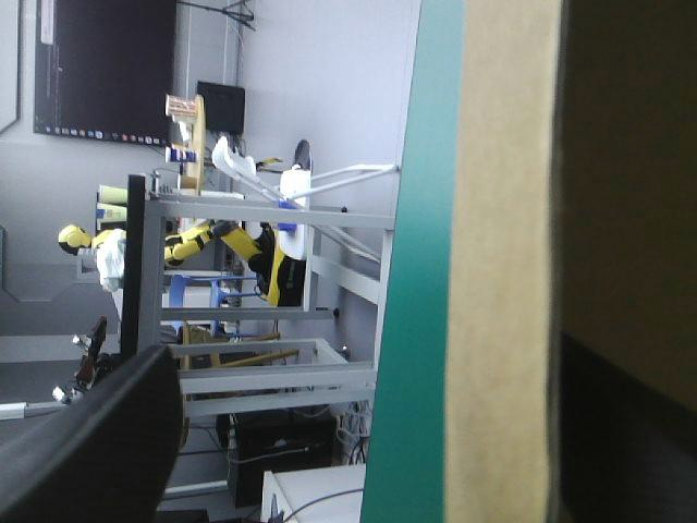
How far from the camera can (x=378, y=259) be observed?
246.1 cm

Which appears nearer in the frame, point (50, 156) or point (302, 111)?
point (302, 111)

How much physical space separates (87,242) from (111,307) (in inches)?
92.93

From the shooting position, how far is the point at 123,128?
5.753 metres

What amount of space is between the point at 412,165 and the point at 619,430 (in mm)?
489

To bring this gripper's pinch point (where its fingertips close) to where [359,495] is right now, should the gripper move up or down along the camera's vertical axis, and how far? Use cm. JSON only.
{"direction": "down", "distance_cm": 77.1}

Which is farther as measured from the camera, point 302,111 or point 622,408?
point 302,111

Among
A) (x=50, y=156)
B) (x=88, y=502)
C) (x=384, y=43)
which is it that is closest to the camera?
(x=88, y=502)

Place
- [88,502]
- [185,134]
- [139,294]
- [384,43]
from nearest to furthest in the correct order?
[88,502]
[139,294]
[384,43]
[185,134]

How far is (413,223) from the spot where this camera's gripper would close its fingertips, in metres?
0.442

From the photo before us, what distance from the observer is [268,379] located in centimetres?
184.1

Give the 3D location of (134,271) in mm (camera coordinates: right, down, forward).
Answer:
(-632, 111, 1626)

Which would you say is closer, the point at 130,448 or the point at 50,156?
the point at 130,448

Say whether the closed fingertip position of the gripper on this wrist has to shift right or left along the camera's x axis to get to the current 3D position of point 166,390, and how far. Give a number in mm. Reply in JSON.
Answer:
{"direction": "left", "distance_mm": 38}

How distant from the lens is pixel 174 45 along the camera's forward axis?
19.246 feet

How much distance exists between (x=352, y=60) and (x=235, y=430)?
2078 mm

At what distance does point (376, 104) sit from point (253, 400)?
1599 mm

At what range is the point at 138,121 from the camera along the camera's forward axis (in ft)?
19.016

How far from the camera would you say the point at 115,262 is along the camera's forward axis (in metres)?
2.236

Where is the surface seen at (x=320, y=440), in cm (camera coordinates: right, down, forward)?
(-10.2, 86.8, 227.8)

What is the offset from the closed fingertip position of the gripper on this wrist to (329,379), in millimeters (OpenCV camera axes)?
(-58, 494, 1831)

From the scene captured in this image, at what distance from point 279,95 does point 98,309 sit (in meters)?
2.847

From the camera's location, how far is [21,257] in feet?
18.050

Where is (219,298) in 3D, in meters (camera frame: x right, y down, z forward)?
(-1.050, 0.530, 4.512)

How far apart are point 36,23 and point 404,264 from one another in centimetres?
619.2

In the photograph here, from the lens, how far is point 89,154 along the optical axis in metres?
5.660

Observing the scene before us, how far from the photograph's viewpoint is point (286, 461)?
87.86 inches
